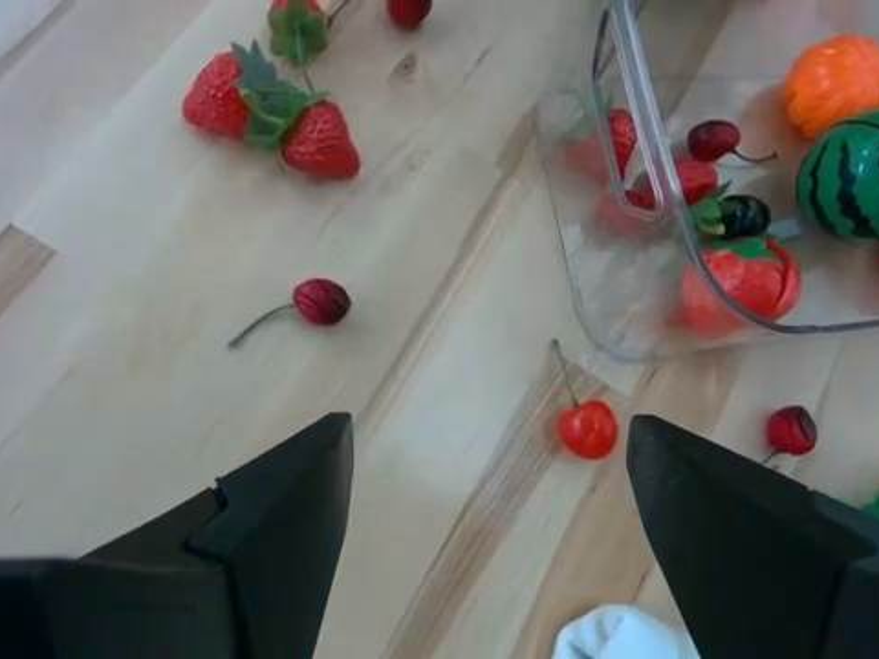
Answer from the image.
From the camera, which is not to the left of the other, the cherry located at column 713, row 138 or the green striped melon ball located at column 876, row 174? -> The green striped melon ball.
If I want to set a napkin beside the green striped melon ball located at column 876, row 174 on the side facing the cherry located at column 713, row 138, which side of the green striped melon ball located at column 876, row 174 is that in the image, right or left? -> Left.
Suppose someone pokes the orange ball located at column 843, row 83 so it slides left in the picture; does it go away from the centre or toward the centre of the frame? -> Toward the centre.
